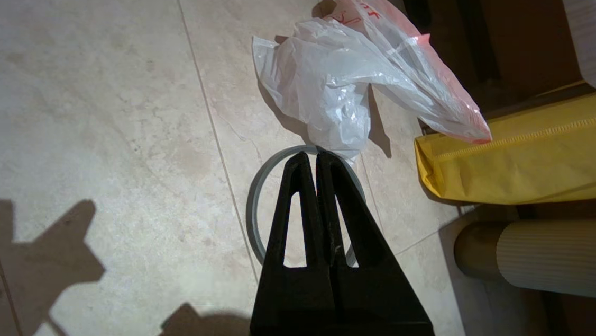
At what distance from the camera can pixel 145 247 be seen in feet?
1.522

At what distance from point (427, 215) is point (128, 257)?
2.088 ft

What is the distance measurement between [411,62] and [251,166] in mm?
306

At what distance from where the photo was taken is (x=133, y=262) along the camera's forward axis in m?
0.453

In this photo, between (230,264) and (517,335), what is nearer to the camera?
(230,264)

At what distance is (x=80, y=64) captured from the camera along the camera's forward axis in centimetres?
45.5

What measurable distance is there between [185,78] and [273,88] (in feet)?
0.474

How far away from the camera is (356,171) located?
70.3 cm

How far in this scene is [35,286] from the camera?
0.391 metres

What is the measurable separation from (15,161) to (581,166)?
84.9cm

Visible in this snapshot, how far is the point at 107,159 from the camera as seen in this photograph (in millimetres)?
455

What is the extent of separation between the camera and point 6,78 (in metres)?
0.407

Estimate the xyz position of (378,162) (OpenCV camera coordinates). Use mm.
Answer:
(171, -11, 742)

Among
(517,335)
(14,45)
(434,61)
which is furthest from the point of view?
(517,335)

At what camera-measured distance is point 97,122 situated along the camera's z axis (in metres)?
0.456

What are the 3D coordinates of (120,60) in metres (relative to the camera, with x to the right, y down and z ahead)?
(-0.256, -0.155, 0.486)

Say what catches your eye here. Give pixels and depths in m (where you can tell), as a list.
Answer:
- ring (255,206)
- new bag (335,73): 0.510 m
- big yellow bag (514,153): 0.658 m

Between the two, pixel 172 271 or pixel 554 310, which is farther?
pixel 554 310
